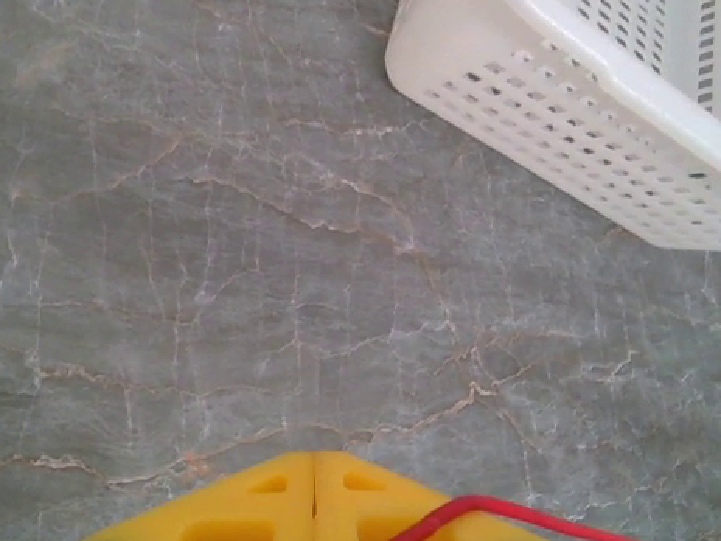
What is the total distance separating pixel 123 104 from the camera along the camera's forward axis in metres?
0.21

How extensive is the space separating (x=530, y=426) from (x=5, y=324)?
0.21 meters

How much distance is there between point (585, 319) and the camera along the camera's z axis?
0.31 meters

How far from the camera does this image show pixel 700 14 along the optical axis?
0.41 m

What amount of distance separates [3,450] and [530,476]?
20.8 centimetres

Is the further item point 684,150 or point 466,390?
point 466,390

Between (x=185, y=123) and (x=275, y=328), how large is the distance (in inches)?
3.27

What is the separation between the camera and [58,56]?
0.658 feet

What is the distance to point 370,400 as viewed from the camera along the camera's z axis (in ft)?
0.78

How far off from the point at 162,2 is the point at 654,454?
12.14 inches

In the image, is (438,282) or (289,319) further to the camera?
(438,282)

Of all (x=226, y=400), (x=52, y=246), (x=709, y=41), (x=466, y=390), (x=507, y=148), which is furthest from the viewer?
(x=709, y=41)

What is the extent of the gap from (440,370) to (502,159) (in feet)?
0.37

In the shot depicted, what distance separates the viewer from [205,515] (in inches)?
2.79

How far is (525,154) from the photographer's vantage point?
0.28 metres

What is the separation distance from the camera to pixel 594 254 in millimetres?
325

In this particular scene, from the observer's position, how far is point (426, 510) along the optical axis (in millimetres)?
74

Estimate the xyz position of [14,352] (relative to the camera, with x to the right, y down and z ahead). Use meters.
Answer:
(-0.105, 0.025, 0.177)

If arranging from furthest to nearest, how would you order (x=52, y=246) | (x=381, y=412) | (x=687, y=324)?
(x=687, y=324) → (x=381, y=412) → (x=52, y=246)

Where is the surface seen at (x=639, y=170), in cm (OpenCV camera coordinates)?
(11.4, -4.1, 26.0)

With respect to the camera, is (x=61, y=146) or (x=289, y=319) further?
(x=289, y=319)

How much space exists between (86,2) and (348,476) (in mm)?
203

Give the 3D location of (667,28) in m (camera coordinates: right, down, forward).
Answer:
(0.193, -0.152, 0.397)
